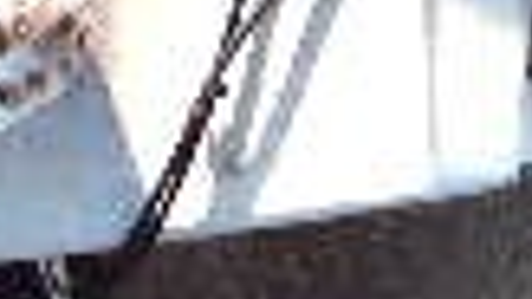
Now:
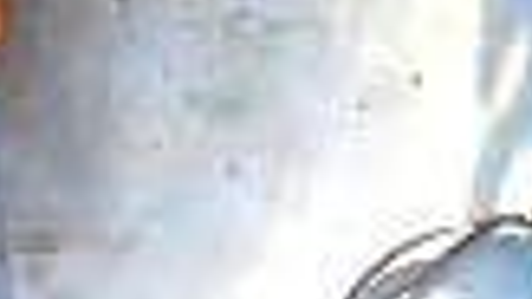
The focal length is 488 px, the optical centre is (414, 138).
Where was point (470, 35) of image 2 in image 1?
out of view
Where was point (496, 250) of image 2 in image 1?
out of view
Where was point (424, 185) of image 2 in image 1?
out of view
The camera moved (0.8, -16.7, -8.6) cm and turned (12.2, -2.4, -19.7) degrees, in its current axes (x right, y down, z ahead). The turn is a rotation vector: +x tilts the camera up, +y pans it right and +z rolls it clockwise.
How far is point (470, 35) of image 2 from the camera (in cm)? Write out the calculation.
Same point in image 1: out of view, so can't triangulate
Depth ≈ 30.4 cm
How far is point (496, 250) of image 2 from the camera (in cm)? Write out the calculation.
Same point in image 1: out of view, so can't triangulate
Depth ≈ 36.0 cm
